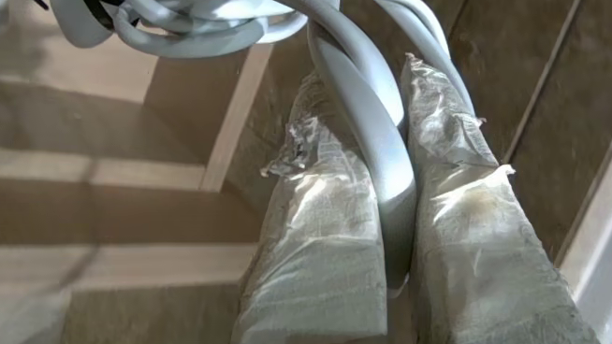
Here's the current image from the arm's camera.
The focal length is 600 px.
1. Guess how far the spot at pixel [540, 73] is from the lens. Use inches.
15.5 in.
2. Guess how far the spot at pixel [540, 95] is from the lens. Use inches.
15.4 in.
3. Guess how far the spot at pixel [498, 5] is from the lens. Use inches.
16.6 in.
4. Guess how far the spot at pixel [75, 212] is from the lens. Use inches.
14.4 in.
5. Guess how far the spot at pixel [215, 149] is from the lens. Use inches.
18.1 in.
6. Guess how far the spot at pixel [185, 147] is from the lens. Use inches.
19.0 in.
